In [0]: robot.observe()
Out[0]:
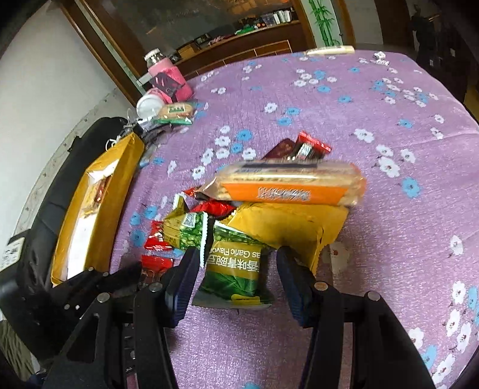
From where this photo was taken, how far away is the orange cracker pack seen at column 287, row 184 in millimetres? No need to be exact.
117 millimeters
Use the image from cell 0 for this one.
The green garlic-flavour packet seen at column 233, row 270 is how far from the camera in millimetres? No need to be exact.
116 millimeters
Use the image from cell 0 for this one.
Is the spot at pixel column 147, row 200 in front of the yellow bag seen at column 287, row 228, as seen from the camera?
no
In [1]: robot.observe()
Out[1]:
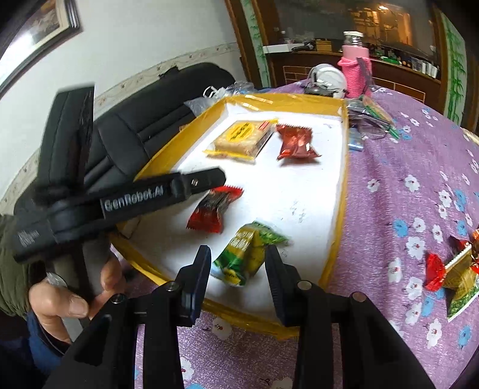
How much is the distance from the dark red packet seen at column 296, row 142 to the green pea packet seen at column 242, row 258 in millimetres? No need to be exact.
148 millimeters
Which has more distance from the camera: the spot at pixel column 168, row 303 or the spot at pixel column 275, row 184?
the spot at pixel column 275, row 184
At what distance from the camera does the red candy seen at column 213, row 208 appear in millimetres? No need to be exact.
179 millimeters
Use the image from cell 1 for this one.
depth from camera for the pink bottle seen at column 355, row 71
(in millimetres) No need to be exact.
299 millimeters
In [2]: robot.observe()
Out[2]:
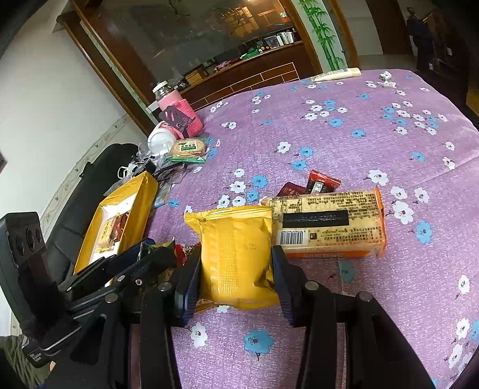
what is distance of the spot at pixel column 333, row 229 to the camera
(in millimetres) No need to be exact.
137 millimeters
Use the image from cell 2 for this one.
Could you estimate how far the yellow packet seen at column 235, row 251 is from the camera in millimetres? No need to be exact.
105 millimeters
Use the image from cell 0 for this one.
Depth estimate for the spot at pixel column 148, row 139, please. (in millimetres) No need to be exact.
364 millimeters
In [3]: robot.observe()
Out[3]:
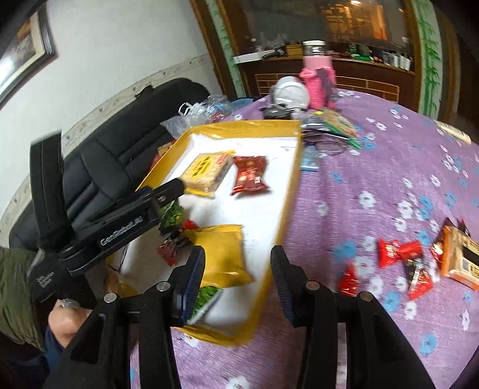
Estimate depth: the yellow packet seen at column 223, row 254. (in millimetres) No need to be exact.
177 millimeters
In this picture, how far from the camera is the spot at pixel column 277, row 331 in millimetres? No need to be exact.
133 millimeters
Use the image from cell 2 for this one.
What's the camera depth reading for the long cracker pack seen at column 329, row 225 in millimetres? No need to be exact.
141 millimeters
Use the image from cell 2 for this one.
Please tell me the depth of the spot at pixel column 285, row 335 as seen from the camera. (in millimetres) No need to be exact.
116 millimeters
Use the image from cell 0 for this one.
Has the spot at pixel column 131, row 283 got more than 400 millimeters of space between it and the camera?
no
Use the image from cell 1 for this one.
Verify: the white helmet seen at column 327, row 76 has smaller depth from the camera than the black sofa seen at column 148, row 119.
yes
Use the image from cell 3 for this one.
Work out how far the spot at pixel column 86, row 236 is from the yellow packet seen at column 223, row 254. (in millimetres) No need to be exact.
127 millimeters
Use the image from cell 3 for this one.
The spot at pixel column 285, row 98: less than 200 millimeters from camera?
no
